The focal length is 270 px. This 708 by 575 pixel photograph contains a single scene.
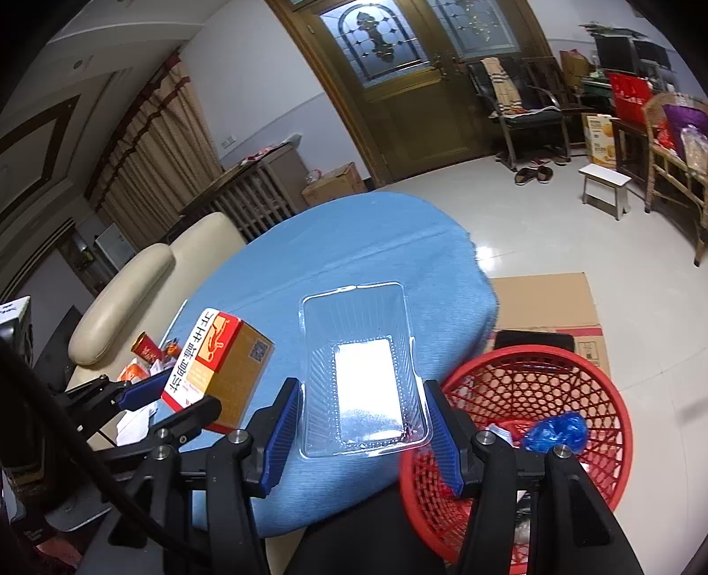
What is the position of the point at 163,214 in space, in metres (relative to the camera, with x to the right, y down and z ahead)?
(-2.627, -1.068, 3.041)

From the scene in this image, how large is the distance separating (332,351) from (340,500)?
0.538ft

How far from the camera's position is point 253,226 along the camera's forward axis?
2.380 meters

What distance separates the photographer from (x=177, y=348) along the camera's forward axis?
1.358ft

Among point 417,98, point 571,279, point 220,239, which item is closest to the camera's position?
point 571,279

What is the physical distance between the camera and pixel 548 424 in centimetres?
22.4

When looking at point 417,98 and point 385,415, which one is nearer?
point 385,415

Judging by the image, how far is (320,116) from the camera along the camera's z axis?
7.338ft

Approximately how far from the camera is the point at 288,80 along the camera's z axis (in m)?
2.009

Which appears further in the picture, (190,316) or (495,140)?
(495,140)

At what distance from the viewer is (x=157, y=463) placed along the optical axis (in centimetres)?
5.2

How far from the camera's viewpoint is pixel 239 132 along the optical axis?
7.825ft

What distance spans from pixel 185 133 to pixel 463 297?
11.074 feet

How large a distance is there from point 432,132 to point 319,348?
8.901 feet

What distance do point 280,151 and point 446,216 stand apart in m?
2.207

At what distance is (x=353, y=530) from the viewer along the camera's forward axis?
193 millimetres

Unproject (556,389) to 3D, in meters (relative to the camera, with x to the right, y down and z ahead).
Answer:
(0.243, 0.116, 0.244)

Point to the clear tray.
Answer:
(363, 376)
